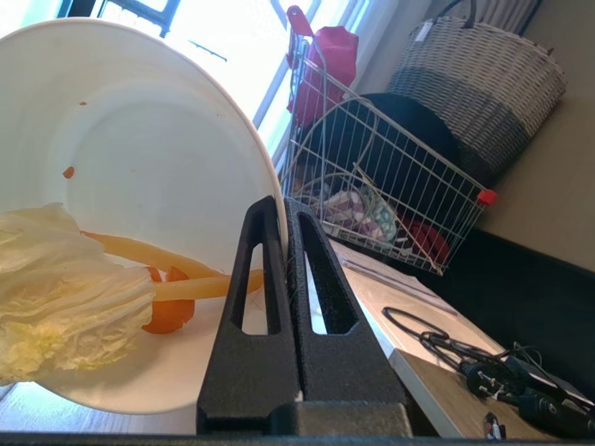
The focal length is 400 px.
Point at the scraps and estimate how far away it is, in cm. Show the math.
Location: (36, 291)
Edge pixels: (32, 209), (63, 369)
Apparent size = √((63 − 32)² + (369 − 209)²) = 163 px
Actual size ≈ 6.0 cm
Depth = focal length × actual size ÷ apparent size = 400 × 6.0 ÷ 163 = 14.7 cm
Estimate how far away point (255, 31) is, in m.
1.617
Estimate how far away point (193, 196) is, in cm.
16.3
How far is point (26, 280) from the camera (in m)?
0.145
